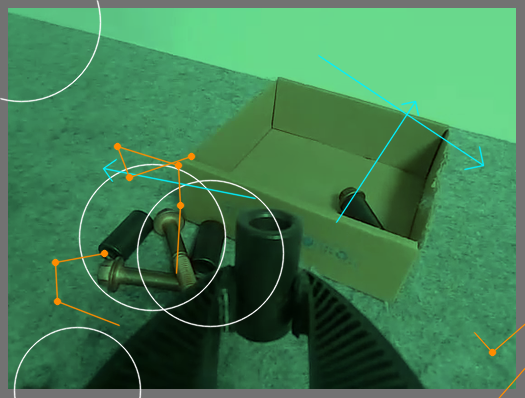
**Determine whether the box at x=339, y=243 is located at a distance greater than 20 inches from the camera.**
No

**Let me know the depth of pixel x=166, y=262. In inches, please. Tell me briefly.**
The distance from the camera to pixel x=166, y=262 is 10.3 inches.

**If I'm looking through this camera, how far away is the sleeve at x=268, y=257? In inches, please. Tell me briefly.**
Relative to the camera, the sleeve at x=268, y=257 sits at a depth of 4.5 inches.

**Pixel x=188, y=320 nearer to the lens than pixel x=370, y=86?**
Yes

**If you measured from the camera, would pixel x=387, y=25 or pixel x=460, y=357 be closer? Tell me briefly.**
Between pixel x=460, y=357 and pixel x=387, y=25, the nearer to the camera turns out to be pixel x=460, y=357.

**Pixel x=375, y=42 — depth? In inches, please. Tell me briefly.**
Looking through the camera, pixel x=375, y=42 is about 16.3 inches away.

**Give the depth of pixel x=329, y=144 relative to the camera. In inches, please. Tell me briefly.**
Relative to the camera, pixel x=329, y=144 sits at a depth of 14.7 inches.

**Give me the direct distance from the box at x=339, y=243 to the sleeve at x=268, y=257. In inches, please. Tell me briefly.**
The estimated distance from the sleeve at x=268, y=257 to the box at x=339, y=243 is 5.1 inches.

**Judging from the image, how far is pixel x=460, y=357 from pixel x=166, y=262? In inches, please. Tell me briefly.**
The 3D distance between pixel x=460, y=357 and pixel x=166, y=262 comes to 7.1 inches.

